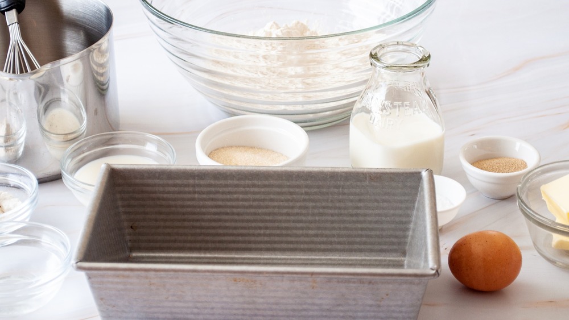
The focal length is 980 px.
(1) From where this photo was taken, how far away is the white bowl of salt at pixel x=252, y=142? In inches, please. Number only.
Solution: 33
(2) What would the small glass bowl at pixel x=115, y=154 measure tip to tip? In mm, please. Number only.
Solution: 93
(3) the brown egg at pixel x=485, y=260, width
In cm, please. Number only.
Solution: 4
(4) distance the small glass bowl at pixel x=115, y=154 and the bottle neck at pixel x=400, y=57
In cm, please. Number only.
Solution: 26
